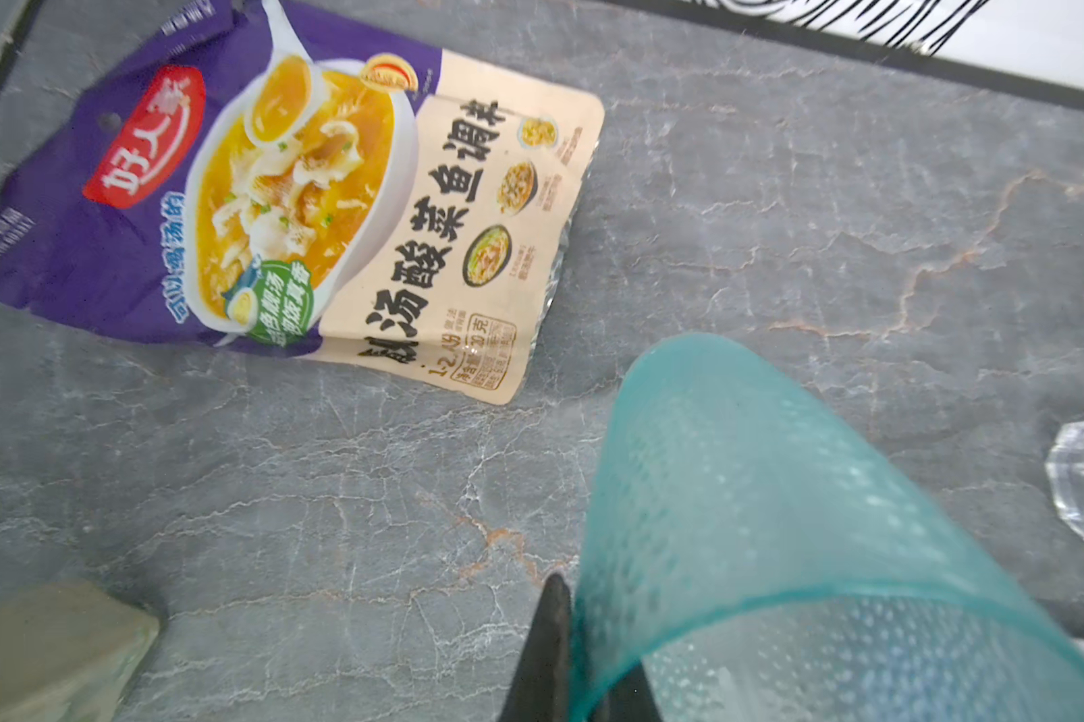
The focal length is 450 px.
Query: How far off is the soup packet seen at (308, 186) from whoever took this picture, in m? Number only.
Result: 0.20
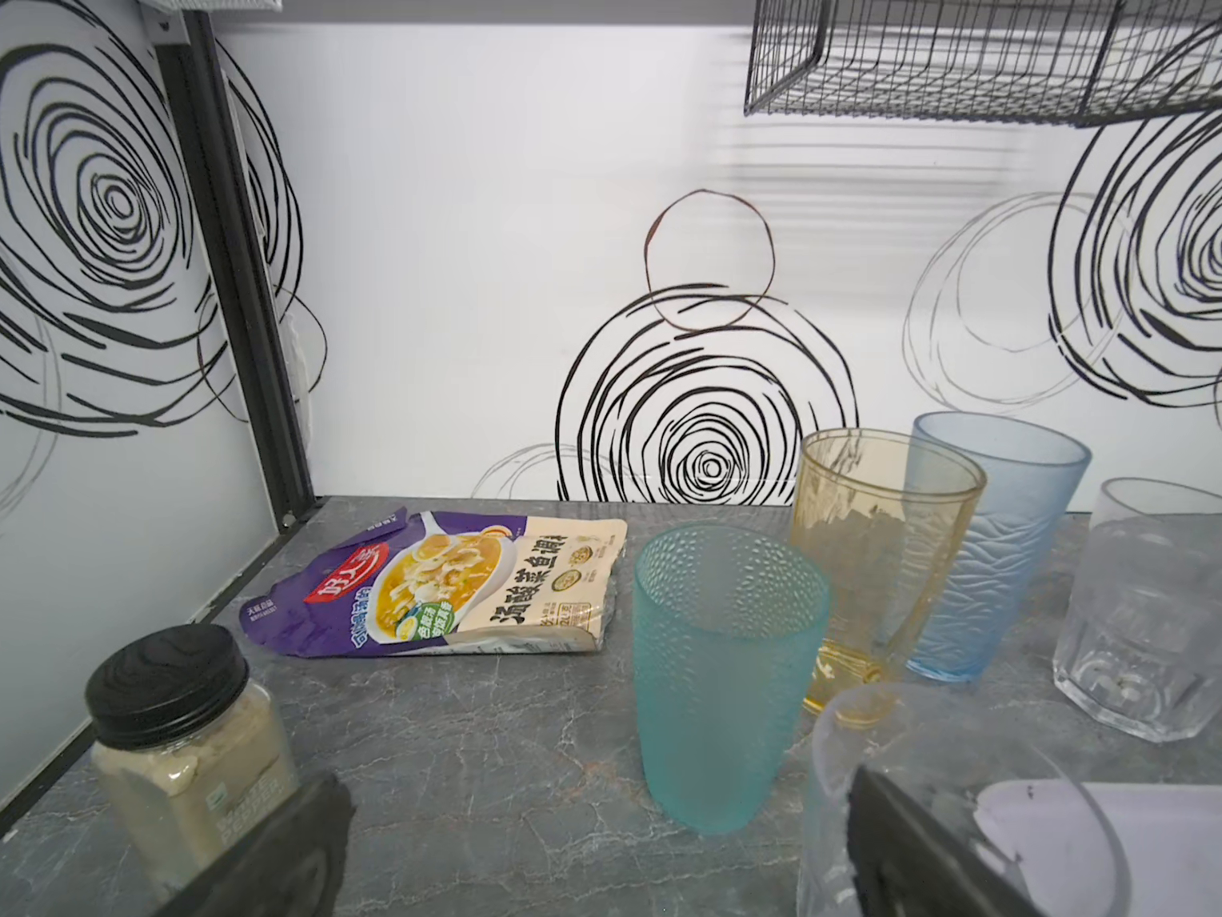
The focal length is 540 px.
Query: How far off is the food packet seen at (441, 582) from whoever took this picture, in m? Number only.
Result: 0.37
